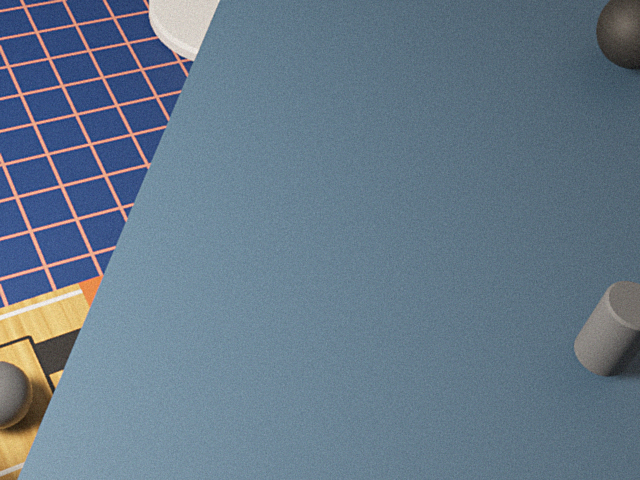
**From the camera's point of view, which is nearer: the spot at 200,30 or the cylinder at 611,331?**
the cylinder at 611,331

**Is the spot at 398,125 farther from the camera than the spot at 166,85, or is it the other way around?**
the spot at 166,85

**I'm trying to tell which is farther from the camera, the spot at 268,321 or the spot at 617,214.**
the spot at 617,214

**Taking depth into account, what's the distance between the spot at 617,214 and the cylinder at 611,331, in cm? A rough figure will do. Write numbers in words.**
nine centimetres

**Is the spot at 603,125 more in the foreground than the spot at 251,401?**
no

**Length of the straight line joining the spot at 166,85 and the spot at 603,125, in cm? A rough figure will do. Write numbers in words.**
forty-two centimetres

